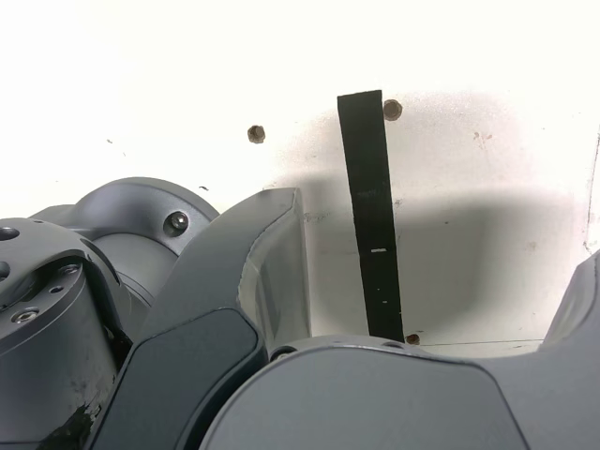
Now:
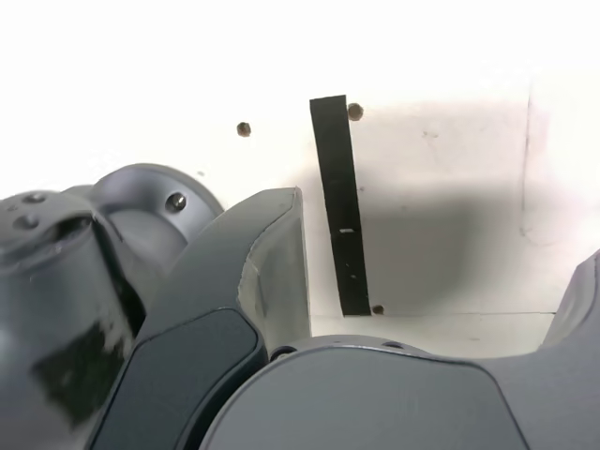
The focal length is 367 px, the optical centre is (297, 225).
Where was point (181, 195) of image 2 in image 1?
[182, 214]
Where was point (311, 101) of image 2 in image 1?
[339, 98]
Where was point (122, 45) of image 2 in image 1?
[106, 34]
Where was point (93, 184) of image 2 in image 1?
[75, 203]
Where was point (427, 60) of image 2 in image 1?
[481, 45]
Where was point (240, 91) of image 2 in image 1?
[252, 88]
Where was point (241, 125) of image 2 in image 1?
[253, 129]
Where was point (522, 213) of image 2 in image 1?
[588, 225]
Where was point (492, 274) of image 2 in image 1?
[548, 295]
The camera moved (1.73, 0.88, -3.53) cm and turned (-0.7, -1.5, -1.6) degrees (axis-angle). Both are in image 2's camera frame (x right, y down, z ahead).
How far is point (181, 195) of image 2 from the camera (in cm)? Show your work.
Same point in image 1: (182, 214)
Lens distortion: small
Corrected for the turn = (182, 214) rotated by (0.7, 1.5, 1.6) degrees = (193, 207)
Parallax in x = 193 - 181 = 12 px
Pixels from centre = 193 - 297 = -104 px
Depth = (focal length · move right - pixels from centre · move ahead) / parallax = (367 · 1.73 - (-104) · (-3.53)) / 12 = (634.91 - 367.12) / 12 = 267.79 / 12 = 22.3 cm
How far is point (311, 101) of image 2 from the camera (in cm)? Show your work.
Same point in image 1: (339, 98)
Lens distortion: small
Corrected for the turn = (339, 98) rotated by (0.7, 1.5, 1.6) degrees = (353, 94)
Parallax in x = 353 - 311 = 42 px
Pixels from centre = 353 - 297 = 56 px
Depth = (focal length · move right - pixels from centre · move ahead) / parallax = (367 · 1.73 - 56 · (-3.53)) / 42 = (634.91 - (-197.68)) / 42 = 832.59 / 42 = 19.8 cm
